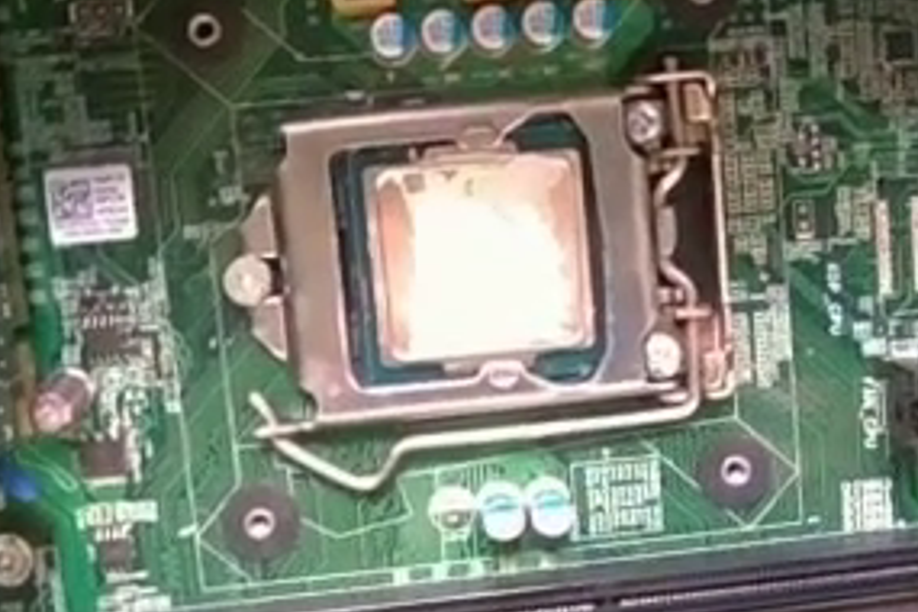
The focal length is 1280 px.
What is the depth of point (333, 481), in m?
0.20
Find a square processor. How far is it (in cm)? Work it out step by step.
Location: (478, 236)
Edge pixels: (376, 264), (588, 247)
Size in pixels = sqrt((588 - 376)**2 + (264 - 247)**2) = 213 px
Physical size ~ 3.2 cm
Distance = focal length * physical size / size in pixels = 1280 * 3.2 / 213 = 19.2 cm
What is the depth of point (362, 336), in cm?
19.2
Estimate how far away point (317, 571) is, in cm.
19.9
